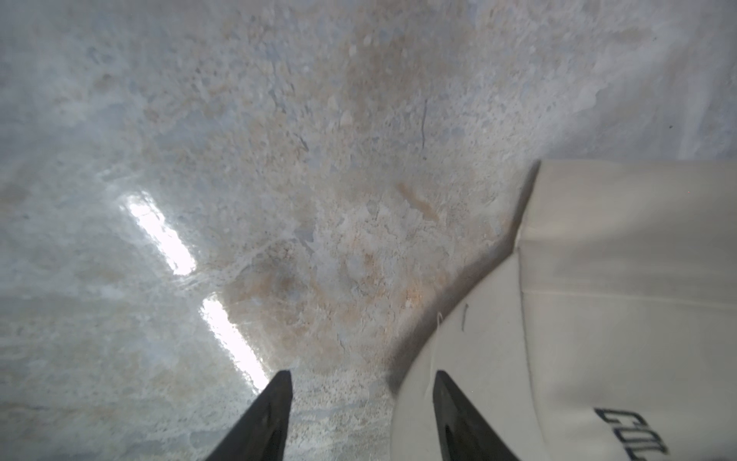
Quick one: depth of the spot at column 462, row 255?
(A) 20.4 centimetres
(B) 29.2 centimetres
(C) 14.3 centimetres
(C) 14.3 centimetres
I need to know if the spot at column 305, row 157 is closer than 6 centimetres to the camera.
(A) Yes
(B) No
(B) No
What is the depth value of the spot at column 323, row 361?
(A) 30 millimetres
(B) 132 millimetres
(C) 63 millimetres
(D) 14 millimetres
(B) 132 millimetres
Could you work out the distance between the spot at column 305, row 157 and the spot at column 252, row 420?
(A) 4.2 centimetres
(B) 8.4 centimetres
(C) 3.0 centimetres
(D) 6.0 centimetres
(B) 8.4 centimetres
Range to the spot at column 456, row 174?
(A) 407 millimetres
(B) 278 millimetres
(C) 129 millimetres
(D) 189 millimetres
(C) 129 millimetres
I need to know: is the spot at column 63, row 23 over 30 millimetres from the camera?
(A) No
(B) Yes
(B) Yes
